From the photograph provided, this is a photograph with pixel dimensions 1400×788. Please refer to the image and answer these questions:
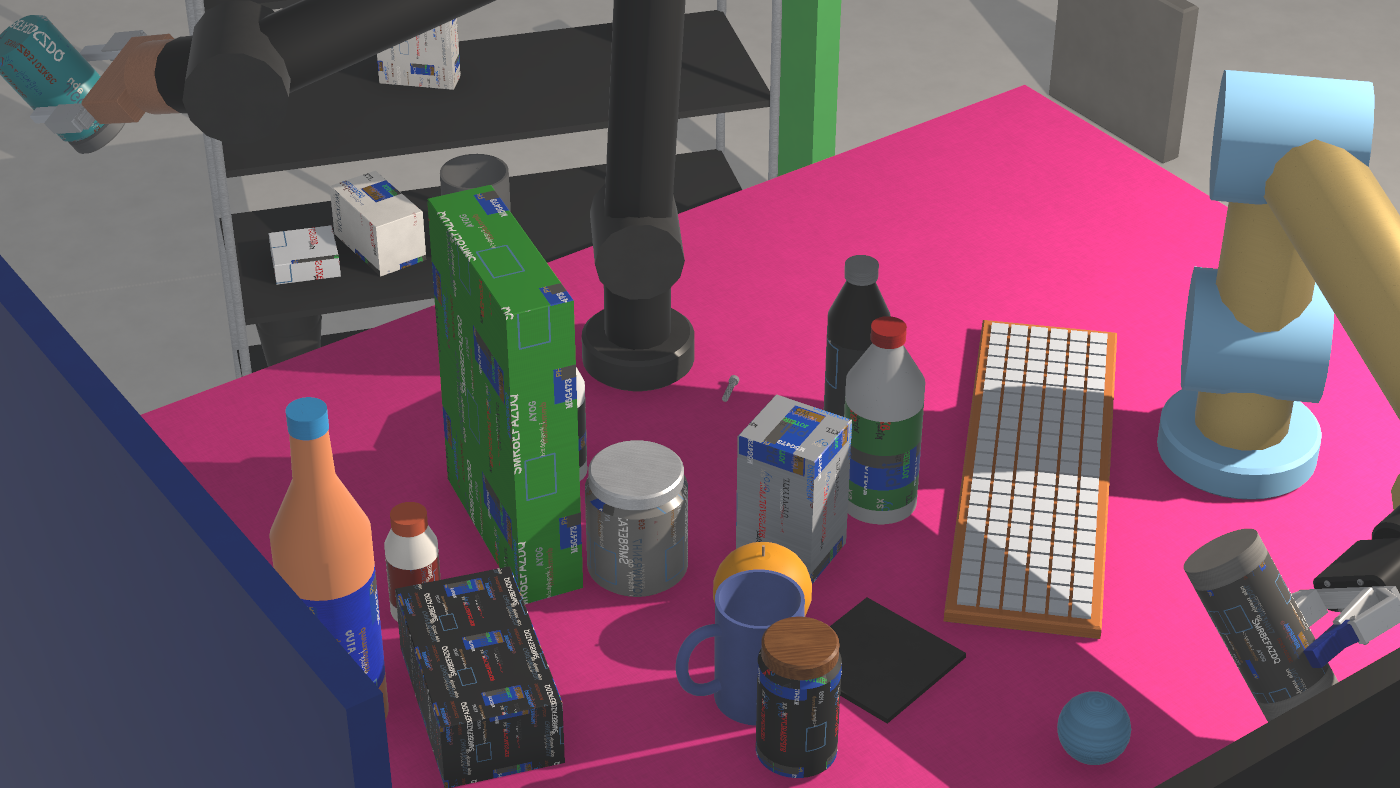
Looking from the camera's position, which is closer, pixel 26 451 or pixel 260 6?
pixel 26 451

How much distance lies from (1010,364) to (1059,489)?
0.19m

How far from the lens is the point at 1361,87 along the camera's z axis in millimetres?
1988

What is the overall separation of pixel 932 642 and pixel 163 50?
79.0 cm

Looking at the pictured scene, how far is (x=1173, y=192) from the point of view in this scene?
259.3 cm

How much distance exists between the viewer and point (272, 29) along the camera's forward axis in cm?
192.6

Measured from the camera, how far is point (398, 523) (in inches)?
77.99

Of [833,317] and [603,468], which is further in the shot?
[833,317]

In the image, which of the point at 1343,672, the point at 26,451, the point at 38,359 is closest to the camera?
the point at 38,359

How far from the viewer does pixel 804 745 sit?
6.122 feet

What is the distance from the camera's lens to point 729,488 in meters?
2.19

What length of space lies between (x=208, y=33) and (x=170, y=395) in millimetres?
1614

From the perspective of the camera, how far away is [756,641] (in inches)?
74.34

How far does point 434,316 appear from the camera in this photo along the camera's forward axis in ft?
7.88

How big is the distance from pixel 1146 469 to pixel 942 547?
8.77 inches

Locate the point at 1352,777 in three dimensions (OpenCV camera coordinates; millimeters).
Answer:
(405, 238, 1517)

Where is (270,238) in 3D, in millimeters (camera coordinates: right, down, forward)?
(-524, -190, 2980)
